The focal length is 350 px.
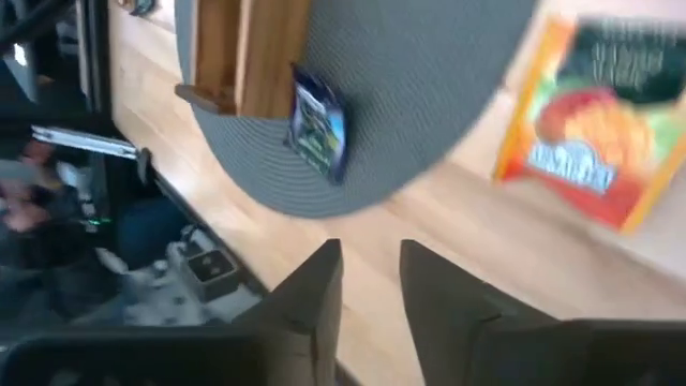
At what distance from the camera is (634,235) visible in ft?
0.48

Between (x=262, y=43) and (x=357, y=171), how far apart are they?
10.7 cm

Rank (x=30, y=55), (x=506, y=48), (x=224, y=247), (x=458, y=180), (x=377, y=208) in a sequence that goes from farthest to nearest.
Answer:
(x=30, y=55), (x=224, y=247), (x=377, y=208), (x=458, y=180), (x=506, y=48)

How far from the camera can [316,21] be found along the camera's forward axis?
0.805 ft

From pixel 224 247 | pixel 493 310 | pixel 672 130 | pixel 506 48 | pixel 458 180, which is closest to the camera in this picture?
pixel 493 310

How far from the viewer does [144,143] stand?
0.53 metres

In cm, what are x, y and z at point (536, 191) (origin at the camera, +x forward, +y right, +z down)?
(16.8, 9.6, -0.2)

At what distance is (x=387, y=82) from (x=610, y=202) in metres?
0.13

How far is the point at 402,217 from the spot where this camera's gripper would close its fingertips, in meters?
0.12

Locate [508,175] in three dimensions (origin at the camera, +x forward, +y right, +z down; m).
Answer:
(0.165, 0.081, -0.010)

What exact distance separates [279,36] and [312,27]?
0.090 feet

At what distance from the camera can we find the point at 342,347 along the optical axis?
28.9cm

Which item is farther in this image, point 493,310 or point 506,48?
point 506,48

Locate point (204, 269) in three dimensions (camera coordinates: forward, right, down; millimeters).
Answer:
(353, -138, 76)

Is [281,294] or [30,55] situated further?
[30,55]

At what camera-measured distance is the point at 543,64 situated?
0.514 ft

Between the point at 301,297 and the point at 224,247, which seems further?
the point at 224,247

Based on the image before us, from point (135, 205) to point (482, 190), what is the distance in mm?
746

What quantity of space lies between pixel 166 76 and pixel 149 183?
0.587ft

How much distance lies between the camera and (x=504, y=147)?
166 mm

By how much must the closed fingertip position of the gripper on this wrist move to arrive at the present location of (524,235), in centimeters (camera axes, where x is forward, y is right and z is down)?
(6.7, 8.4, 0.2)

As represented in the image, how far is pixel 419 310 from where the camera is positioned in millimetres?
87

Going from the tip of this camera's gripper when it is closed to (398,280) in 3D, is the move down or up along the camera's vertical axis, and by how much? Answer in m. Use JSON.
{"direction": "down", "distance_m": 0.039}

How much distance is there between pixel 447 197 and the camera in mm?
201

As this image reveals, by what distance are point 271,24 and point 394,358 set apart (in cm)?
24.9

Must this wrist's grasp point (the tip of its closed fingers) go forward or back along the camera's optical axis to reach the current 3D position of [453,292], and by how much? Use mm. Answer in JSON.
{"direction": "back", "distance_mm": 39}

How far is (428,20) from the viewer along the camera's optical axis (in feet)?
0.62
